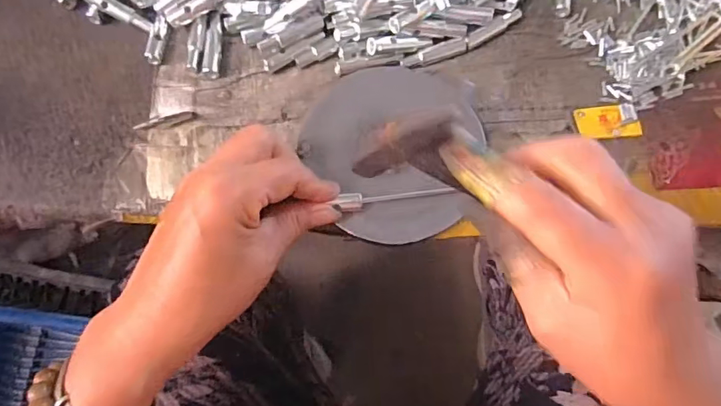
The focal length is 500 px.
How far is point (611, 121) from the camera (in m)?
0.350
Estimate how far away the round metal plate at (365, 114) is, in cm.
34.1
